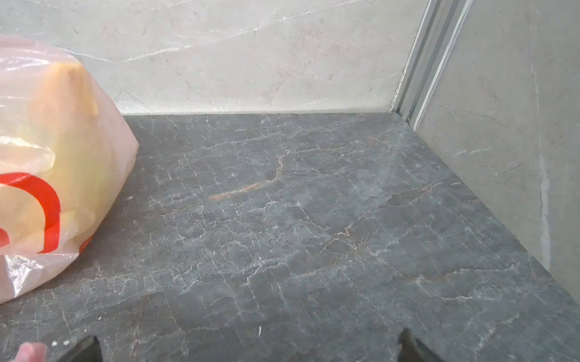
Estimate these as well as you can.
The distance between the camera and the wall at x=214, y=3 comes out to 0.362 metres.
From the viewpoint of this photo, the point at x=118, y=271 is 0.221 metres away.
From where the picture was taken, the point at x=438, y=116 is about 0.485 metres away.
Out of the point at x=225, y=251 and the point at x=428, y=203, the one further from the camera is the point at x=428, y=203.
From the look of it, the point at x=6, y=261 is 0.148 metres from the camera.
Seen from the camera, the point at x=373, y=73 lies further off than the point at x=105, y=275 by about 0.254 metres.
Straight-line distance, the point at x=105, y=275 to the wall at x=214, y=3: 0.315 metres.
As the crow flies, the point at x=118, y=271 to the point at x=6, y=261 is 0.080 metres.
